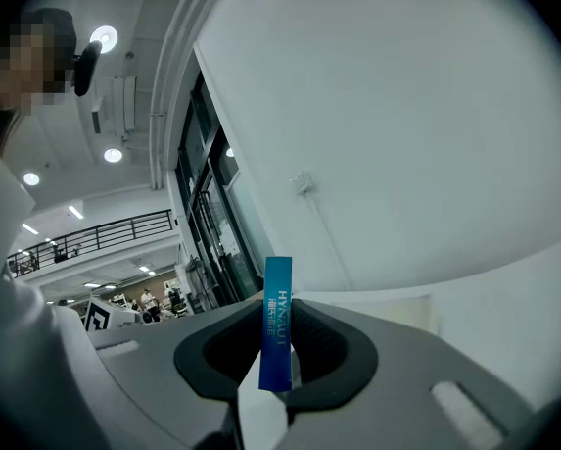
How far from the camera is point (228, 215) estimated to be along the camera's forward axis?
1.900m

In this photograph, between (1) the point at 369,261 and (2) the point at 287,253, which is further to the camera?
(2) the point at 287,253

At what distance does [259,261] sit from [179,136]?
4166 mm

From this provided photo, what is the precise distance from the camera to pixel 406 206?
0.416 m

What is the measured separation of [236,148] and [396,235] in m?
1.086

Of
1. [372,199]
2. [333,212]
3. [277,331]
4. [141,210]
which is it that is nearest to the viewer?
[277,331]

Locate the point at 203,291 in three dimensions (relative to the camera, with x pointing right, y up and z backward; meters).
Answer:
(-1.760, -1.527, -2.945)

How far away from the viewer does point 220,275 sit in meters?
2.973

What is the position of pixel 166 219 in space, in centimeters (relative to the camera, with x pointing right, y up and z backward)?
(-408.1, 22.4, -448.5)

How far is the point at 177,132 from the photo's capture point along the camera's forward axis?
3118 millimetres

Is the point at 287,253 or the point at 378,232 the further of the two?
the point at 287,253

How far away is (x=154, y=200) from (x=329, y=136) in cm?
619.4

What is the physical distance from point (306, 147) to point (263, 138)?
314 millimetres

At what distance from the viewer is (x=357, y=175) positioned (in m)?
0.512

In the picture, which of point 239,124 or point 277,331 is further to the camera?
point 239,124

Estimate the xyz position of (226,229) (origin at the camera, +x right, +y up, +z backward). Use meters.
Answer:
(-0.827, -0.074, -2.174)

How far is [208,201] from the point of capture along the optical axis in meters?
2.537

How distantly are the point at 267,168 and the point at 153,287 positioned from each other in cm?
686.8

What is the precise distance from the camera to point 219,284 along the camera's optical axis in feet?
9.878

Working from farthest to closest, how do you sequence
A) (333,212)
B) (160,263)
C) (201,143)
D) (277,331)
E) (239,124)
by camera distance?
(160,263) → (201,143) → (239,124) → (333,212) → (277,331)

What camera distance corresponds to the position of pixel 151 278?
4.573 metres

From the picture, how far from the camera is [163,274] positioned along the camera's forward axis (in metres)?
4.894

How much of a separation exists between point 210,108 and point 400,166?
9.830 ft
